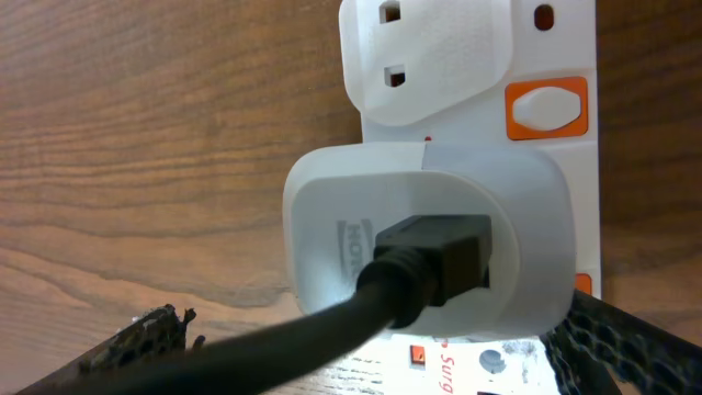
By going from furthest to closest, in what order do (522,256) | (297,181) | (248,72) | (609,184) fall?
1. (248,72)
2. (609,184)
3. (297,181)
4. (522,256)

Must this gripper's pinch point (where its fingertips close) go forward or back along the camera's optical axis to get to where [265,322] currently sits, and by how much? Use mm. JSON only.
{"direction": "forward", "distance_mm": 75}

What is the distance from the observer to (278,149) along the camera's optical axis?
0.155 m

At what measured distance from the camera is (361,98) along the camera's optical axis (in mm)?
107

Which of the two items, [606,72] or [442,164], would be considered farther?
[606,72]

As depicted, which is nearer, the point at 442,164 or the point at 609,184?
the point at 442,164

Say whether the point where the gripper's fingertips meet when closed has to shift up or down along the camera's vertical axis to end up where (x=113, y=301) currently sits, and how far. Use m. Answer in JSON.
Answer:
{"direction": "down", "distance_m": 0.028}

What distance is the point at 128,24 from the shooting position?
17.9 centimetres

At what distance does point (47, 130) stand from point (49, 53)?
0.148ft

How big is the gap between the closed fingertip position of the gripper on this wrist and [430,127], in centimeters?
6.0

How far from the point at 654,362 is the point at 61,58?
0.918ft

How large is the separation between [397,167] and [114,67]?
184 millimetres

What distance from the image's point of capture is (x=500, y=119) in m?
0.096

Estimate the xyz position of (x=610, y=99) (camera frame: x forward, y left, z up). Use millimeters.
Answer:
(108, -80, 29)

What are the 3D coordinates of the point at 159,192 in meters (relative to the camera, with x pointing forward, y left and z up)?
(0.186, 0.099, 0.002)

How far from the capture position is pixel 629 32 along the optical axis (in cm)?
10.4

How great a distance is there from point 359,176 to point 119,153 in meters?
0.172

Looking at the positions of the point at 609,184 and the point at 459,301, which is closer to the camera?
the point at 459,301

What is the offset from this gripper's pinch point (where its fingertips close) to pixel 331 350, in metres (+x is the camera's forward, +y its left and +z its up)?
(-0.063, 0.001, 0.021)

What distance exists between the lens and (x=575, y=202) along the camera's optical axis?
0.316 ft

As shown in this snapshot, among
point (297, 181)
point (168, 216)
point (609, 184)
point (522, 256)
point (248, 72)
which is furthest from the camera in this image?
point (168, 216)

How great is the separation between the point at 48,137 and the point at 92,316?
0.374 feet

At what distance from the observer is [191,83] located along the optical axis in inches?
6.63

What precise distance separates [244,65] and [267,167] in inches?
1.81

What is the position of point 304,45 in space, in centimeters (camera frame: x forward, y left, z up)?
(14.4, 1.8, 6.1)

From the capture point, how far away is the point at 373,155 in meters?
0.082

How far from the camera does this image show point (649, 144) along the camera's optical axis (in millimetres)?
105
